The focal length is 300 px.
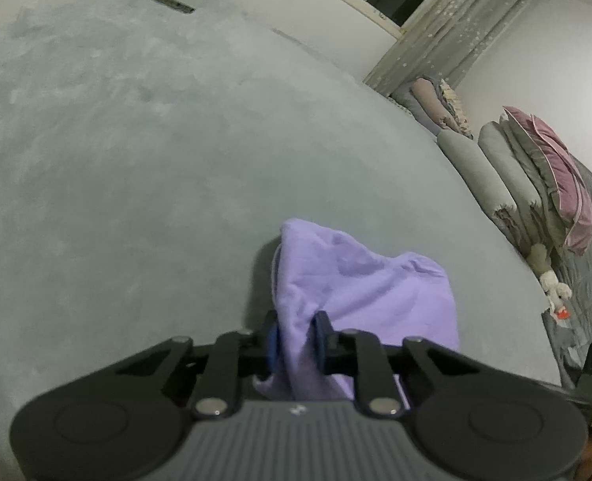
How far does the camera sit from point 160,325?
0.125m

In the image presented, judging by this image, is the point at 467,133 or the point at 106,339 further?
the point at 467,133

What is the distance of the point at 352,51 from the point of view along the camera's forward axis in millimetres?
2119

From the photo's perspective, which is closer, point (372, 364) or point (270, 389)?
point (372, 364)

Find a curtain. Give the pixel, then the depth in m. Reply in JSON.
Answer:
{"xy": [449, 33], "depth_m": 1.826}

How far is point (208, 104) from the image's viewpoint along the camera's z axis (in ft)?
0.921

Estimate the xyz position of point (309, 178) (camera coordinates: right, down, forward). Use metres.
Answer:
(0.013, -0.062, 0.293)

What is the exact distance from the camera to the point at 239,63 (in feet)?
1.433

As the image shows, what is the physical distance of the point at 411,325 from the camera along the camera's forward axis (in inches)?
7.52

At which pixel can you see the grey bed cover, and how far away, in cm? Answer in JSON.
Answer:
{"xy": [153, 156], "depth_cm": 19.0}

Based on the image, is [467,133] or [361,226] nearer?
[361,226]

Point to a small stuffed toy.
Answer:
(555,289)

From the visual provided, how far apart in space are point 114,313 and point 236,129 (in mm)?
219

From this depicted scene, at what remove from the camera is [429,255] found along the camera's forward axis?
350mm

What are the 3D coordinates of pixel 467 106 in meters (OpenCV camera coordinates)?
(1.567, -1.249, 2.161)

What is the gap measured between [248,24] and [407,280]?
1032 millimetres

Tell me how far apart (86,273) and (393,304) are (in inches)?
7.40

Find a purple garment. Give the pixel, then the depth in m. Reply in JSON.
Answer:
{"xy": [353, 286], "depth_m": 0.183}

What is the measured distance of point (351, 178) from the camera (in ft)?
1.170

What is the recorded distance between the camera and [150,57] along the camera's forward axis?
286 mm

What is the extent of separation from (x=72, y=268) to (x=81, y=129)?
118 millimetres
